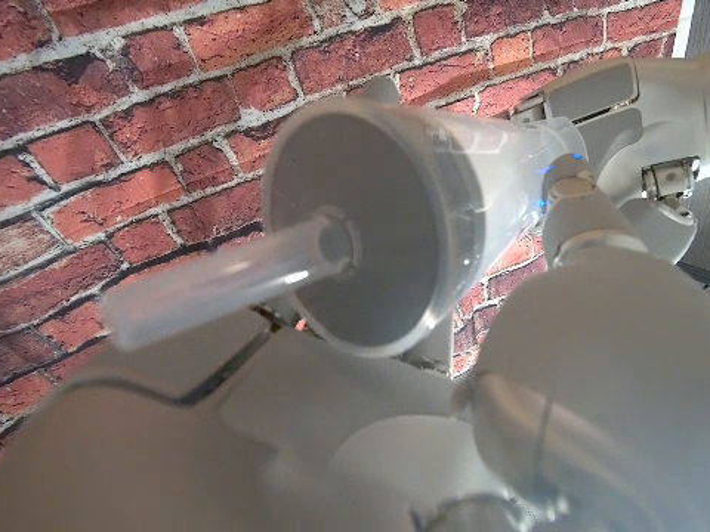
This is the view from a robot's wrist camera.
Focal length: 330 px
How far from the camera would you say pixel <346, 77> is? Estimated at 54.5 centimeters.
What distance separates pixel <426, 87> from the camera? Close to 57.1 centimeters.
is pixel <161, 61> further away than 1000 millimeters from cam no
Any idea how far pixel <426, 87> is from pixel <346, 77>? I get 14.0 centimeters.
